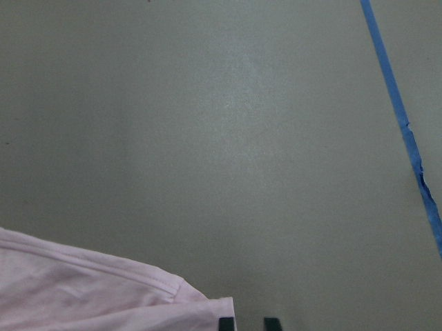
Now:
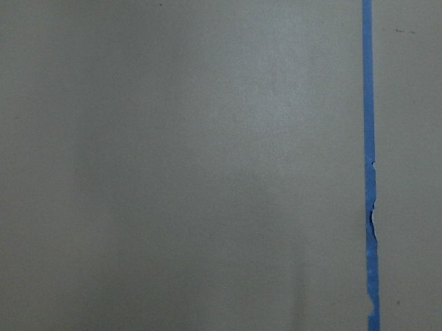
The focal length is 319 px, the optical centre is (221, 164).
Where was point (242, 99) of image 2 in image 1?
[258, 82]
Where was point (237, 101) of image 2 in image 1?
[254, 84]
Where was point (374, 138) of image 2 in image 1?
[402, 99]
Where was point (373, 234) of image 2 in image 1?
[430, 196]
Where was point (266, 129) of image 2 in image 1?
[292, 109]
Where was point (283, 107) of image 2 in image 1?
[303, 83]
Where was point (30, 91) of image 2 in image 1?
[19, 109]
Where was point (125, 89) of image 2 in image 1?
[129, 91]
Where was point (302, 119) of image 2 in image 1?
[326, 92]
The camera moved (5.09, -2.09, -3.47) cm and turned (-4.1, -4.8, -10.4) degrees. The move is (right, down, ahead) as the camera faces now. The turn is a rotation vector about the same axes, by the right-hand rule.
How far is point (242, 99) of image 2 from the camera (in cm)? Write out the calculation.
In image 1: (258, 82)
Lens distortion: small
Without the rotation = (258, 82) rotated by (4.1, 4.8, 10.4) degrees = (303, 67)
Disparity in x = 303 - 242 = 61 px
Pixels from centre = 303 - 221 = 82 px
Depth = (focal length * move right - pixels from centre * move ahead) / disparity = (319 * 5.09 - 82 * (-3.47)) / 61 = (1623.71 - (-284.54)) / 61 = 1908.25 / 61 = 31.3 cm
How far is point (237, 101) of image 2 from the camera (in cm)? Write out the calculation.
In image 1: (254, 84)
Lens distortion: small
Without the rotation = (254, 84) rotated by (4.1, 4.8, 10.4) degrees = (299, 68)
Disparity in x = 299 - 237 = 62 px
Pixels from centre = 299 - 221 = 78 px
Depth = (focal length * move right - pixels from centre * move ahead) / disparity = (319 * 5.09 - 78 * (-3.47)) / 62 = (1623.71 - (-270.66)) / 62 = 1894.37 / 62 = 30.6 cm
